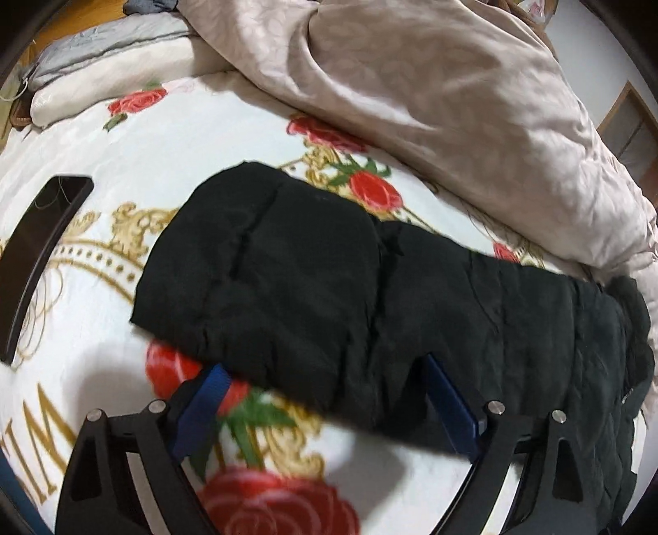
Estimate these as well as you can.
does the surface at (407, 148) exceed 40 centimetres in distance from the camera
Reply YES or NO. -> NO
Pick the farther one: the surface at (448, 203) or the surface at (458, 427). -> surface at (448, 203)
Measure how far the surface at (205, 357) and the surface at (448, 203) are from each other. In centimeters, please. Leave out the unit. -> 19.9
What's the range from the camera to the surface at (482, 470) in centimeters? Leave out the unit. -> 3.8
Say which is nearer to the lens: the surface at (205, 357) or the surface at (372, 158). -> surface at (205, 357)
